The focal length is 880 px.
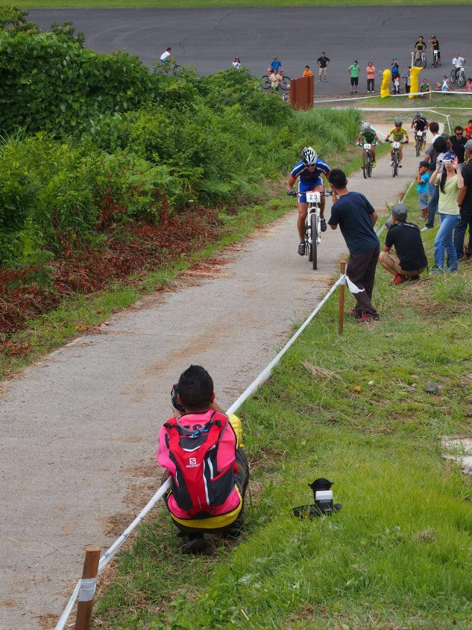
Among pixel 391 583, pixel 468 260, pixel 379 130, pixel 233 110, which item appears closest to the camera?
pixel 391 583

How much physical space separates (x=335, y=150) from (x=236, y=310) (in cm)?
1804

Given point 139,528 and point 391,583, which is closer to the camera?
point 391,583

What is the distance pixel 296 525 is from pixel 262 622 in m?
1.04

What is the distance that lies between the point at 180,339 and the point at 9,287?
2371mm

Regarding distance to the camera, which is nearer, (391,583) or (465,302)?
(391,583)

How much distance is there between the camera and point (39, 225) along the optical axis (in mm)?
12577

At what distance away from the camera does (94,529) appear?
5.84m

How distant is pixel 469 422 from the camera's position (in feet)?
25.8

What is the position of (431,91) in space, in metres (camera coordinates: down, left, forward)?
(-11.15, -9.75, 44.02)

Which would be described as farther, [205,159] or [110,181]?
[205,159]

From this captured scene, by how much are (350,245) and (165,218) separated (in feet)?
17.6

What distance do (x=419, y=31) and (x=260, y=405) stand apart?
5560cm

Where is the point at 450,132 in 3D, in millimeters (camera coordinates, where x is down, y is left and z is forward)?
(-6370, -7478, 30820)

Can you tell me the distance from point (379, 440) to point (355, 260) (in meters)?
4.11

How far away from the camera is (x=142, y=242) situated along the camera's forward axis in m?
14.4

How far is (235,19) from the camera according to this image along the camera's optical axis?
65227 millimetres

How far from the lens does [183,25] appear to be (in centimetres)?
6341

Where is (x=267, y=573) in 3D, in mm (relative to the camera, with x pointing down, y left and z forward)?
(1425, -173, 4851)

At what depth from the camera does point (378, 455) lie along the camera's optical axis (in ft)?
22.6

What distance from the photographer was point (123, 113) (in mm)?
19765

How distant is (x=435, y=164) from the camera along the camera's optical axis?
53.3 feet

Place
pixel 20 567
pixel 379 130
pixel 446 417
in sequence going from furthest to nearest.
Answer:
pixel 379 130
pixel 446 417
pixel 20 567
